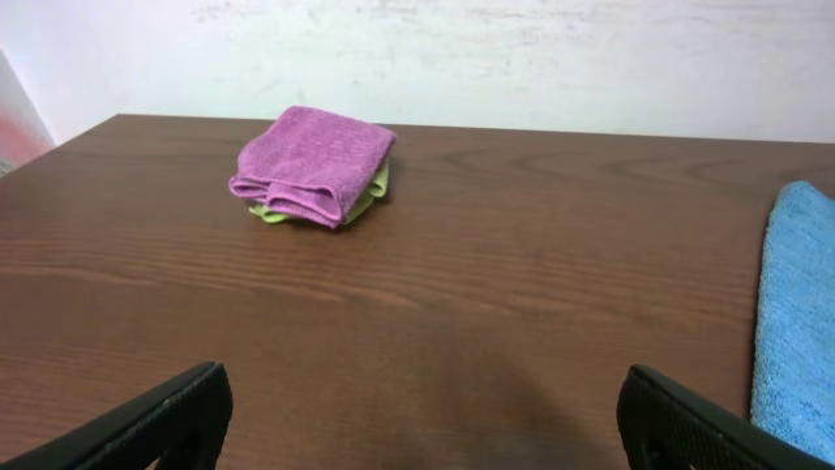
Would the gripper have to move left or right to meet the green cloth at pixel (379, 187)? left
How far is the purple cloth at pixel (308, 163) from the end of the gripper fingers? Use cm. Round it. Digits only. 34
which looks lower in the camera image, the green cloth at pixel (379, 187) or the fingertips the fingertips
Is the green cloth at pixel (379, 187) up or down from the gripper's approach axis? down
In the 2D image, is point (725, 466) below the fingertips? yes
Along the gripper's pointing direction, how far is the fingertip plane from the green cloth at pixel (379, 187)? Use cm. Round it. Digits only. 33
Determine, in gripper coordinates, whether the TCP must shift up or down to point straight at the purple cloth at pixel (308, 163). down
